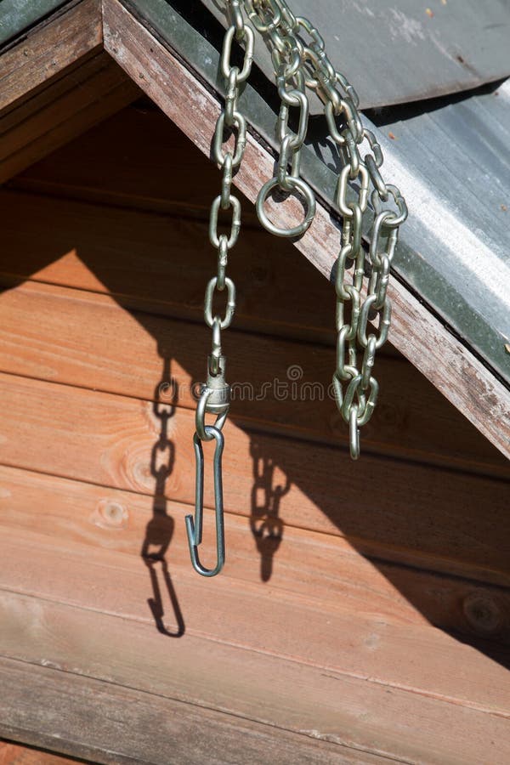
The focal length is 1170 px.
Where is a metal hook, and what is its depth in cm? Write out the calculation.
Pixel: (200, 503)
Edge pixels: (205, 575), (210, 425)
Size in pixels = sqrt((210 - 205)^2 + (575 - 425)^2) = 150 px
Real size ≈ 11.5 cm
Depth = focal length * real size / size in pixels = 1170 * 11.5 / 150 = 89.7 cm
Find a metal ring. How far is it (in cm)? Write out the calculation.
Pixel: (308, 200)
Edge pixels: (263, 226), (309, 187)
Size in pixels = sqrt((309 - 263)^2 + (226 - 187)^2) = 60 px
Real size ≈ 4.2 cm
Depth = focal length * real size / size in pixels = 1170 * 4.2 / 60 = 81.9 cm
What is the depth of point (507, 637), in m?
1.265
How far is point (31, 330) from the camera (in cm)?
132.4
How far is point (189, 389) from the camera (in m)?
1.292
